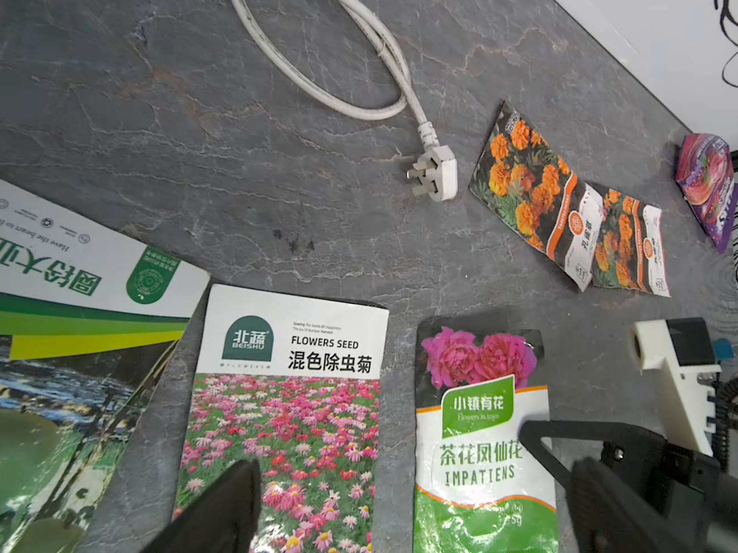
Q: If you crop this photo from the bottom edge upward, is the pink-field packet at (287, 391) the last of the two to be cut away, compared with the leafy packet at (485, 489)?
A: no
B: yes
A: B
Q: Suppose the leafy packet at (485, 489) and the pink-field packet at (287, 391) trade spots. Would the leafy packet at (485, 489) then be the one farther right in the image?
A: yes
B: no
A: B
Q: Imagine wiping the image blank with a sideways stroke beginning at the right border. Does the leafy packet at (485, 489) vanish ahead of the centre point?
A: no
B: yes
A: B
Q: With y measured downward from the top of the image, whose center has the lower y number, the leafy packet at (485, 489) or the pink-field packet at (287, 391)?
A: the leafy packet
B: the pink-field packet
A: B
